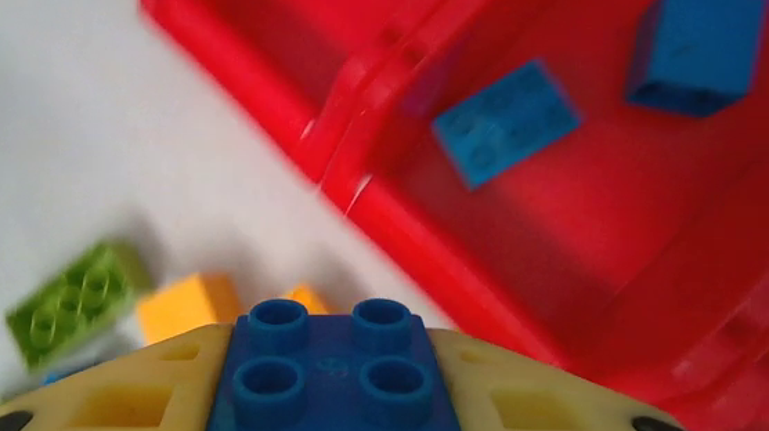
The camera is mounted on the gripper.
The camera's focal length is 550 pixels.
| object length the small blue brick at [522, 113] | 5 cm. |
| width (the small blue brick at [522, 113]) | 3 cm. |
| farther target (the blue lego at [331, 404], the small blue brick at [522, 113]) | The small blue brick. |
